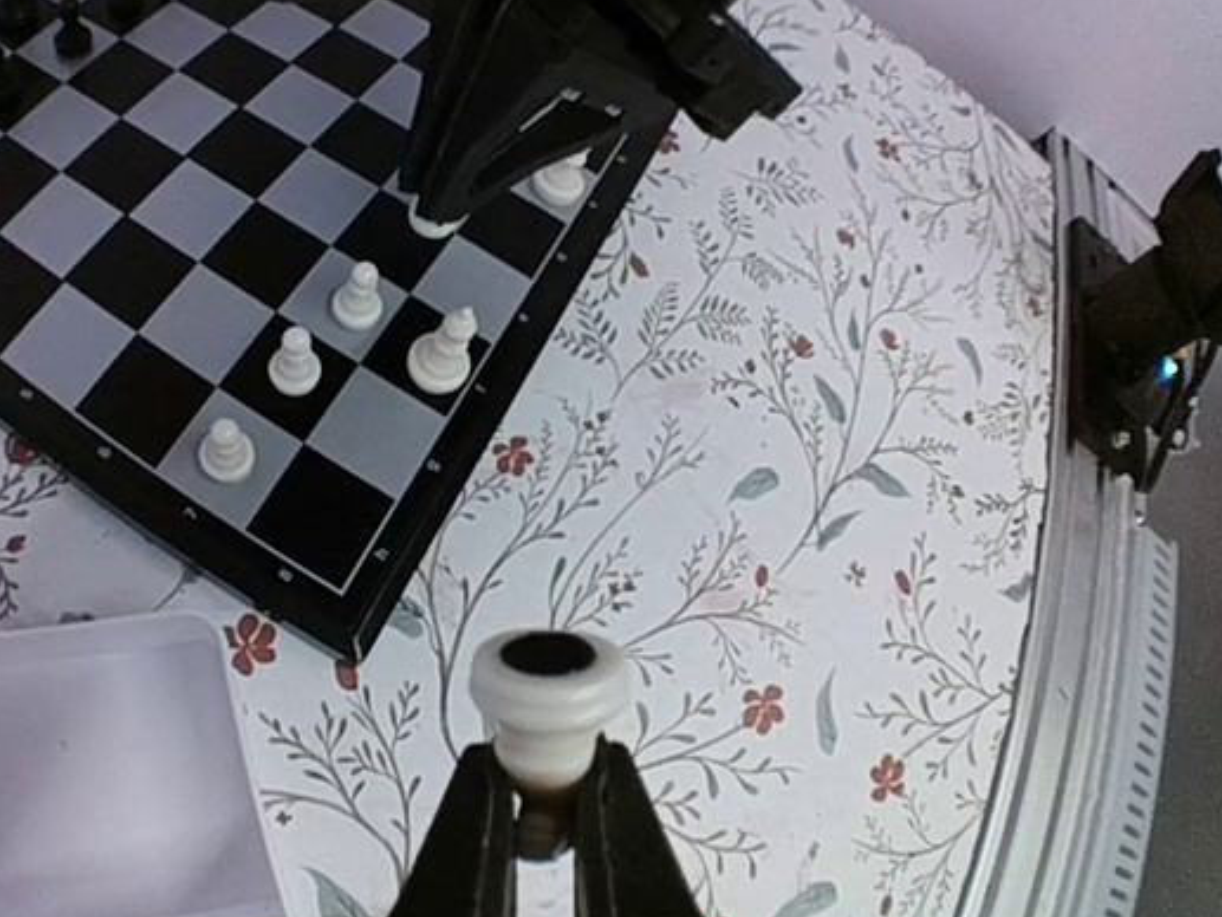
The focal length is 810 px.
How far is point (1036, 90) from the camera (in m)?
0.538
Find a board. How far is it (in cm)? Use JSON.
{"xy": [105, 272], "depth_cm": 22.9}
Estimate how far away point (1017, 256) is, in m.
0.433
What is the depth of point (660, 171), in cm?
35.3
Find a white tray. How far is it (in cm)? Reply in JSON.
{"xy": [20, 785], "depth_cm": 16.7}
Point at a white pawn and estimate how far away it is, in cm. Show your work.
Position in the image: (440, 365)
Endpoints: (417, 382), (473, 335)
Apparent size = √((473 - 417)² + (382 - 335)²) = 73 px
Physical size ≈ 2.2 cm
Depth = focal length × physical size / apparent size = 810 × 2.2 / 73 = 24.4 cm
